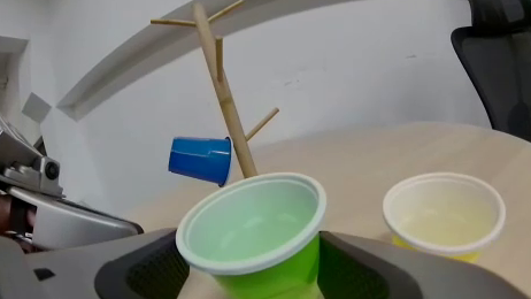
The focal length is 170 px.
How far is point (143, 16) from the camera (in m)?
0.67
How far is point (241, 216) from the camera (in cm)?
11.4
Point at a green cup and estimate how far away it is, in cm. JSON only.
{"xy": [253, 234], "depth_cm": 11.2}
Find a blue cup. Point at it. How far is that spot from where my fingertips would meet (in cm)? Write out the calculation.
Where the fingertips would meet: at (241, 222), depth ≈ 10.7 cm
Blue cup: at (201, 158), depth ≈ 21.1 cm
Forward = object depth − fingertip depth = 21.1 − 10.7 = 10.4 cm
Right of the fingertips ≈ -5.7 cm
Down from the fingertips ≈ -3.2 cm
Total distance = √(forward² + right² + down²) = √(10.4² + (-5.7)² + (-3.2)²) = 12.3 cm
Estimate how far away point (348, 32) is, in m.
0.69
